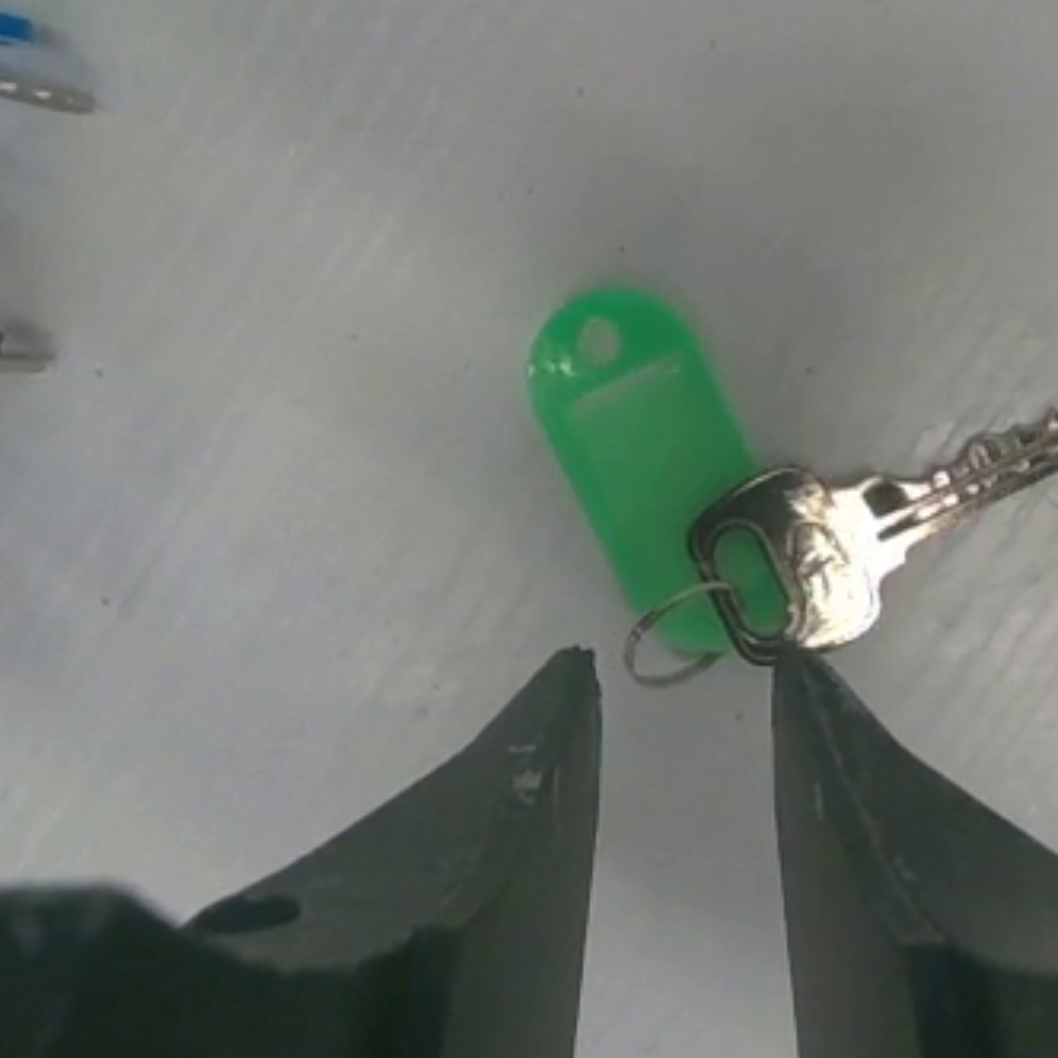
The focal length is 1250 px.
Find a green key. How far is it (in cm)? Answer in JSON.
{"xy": [623, 393], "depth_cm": 15.1}
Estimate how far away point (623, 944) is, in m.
0.167
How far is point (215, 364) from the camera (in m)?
0.154
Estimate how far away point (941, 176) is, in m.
0.148
